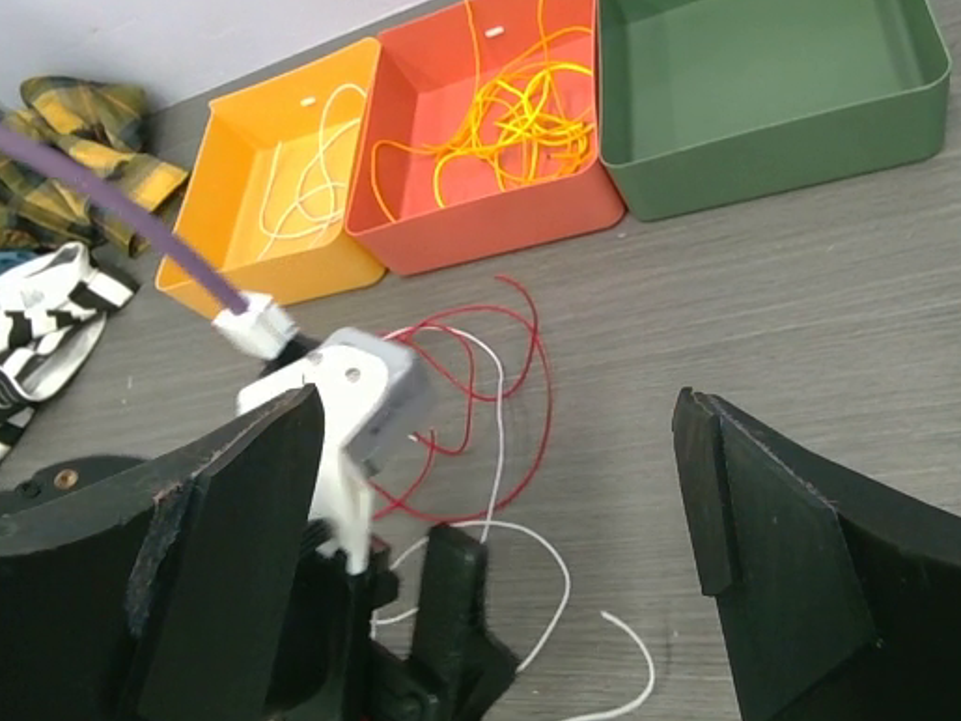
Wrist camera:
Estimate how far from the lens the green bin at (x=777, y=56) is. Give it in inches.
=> 18.8
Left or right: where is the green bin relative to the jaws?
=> right
